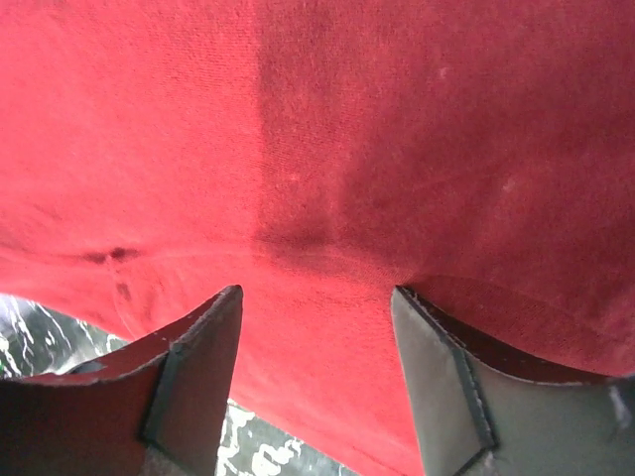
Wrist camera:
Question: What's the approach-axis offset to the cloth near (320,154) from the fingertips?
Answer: about 2.3cm

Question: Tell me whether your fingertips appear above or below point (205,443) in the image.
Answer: above

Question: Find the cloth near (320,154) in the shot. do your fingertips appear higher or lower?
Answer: lower

